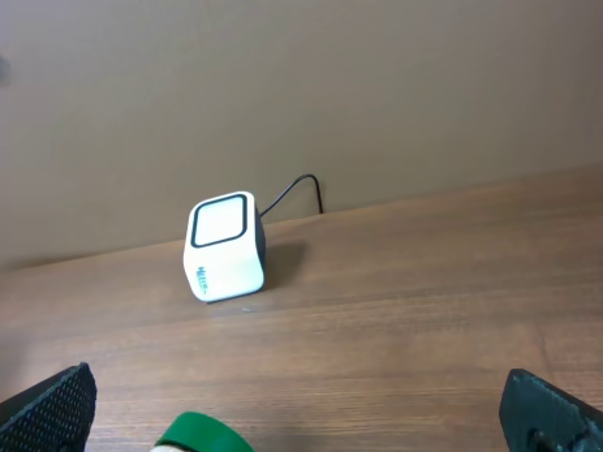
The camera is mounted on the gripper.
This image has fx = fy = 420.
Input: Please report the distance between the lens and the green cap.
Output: 24.3 cm.
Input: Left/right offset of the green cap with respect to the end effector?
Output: 5.7 cm left.
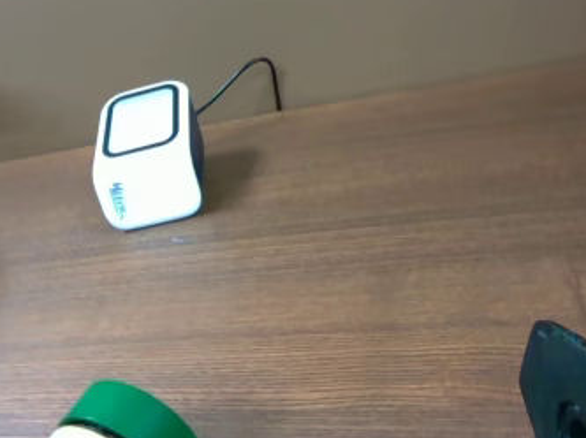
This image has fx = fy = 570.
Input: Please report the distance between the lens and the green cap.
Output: 24.3 cm.
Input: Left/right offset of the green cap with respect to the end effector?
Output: 5.6 cm left.
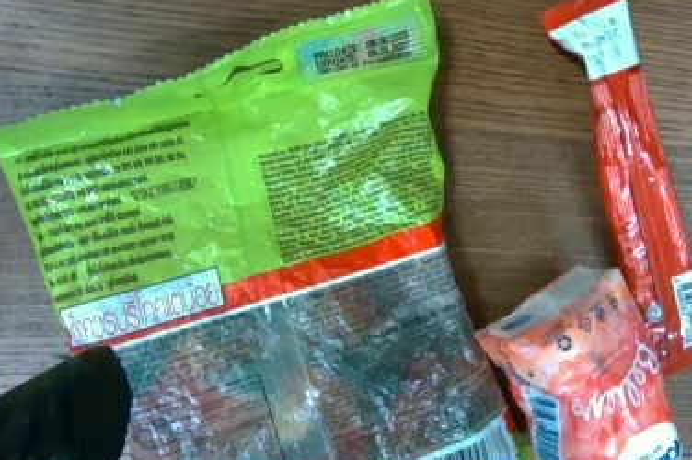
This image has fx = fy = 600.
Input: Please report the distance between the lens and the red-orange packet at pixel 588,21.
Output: 21.9 cm.
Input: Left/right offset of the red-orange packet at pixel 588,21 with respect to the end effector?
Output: 5.9 cm right.
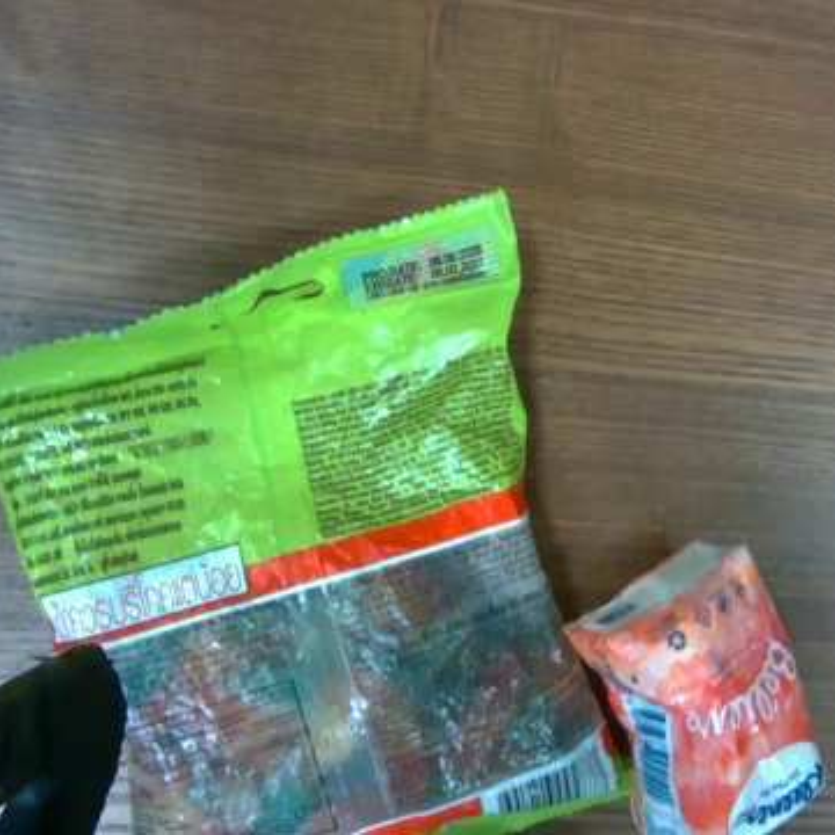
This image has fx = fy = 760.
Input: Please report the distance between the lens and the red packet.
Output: 18.4 cm.
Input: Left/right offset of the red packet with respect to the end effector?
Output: 4.7 cm right.
